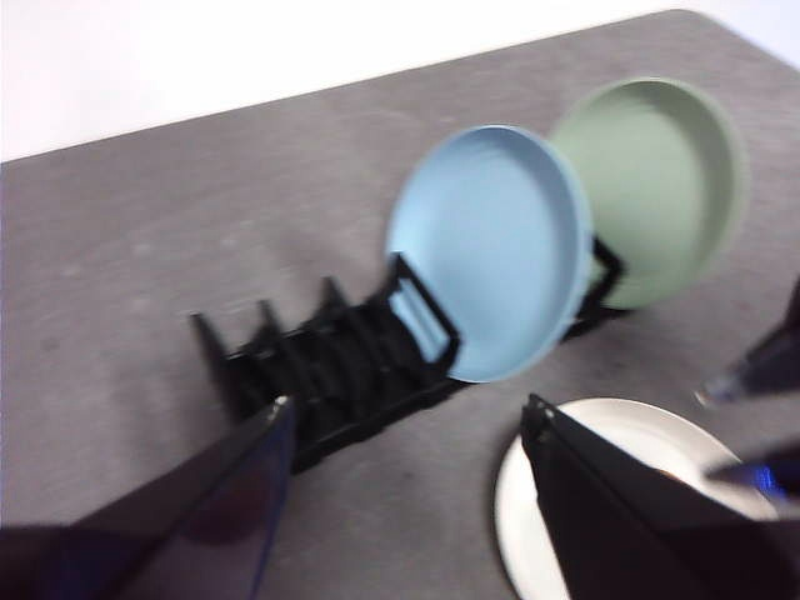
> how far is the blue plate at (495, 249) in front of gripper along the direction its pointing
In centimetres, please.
33.3
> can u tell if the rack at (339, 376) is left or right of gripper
left
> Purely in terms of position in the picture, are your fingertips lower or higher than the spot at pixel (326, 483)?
higher
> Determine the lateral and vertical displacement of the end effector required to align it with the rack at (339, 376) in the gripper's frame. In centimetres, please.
5.8 to the left and 15.2 down
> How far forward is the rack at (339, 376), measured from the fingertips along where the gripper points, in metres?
0.303
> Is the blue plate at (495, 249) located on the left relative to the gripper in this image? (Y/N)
N
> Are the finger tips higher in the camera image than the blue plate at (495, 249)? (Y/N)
N
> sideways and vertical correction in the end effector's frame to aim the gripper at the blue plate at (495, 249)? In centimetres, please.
7.0 to the right and 5.0 down
